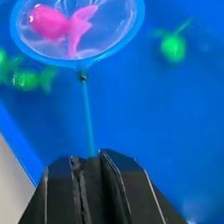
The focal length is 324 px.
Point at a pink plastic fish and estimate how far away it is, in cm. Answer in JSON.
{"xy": [60, 23], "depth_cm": 18.2}
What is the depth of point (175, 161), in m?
0.214
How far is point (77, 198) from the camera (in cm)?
7.0
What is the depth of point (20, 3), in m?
0.191
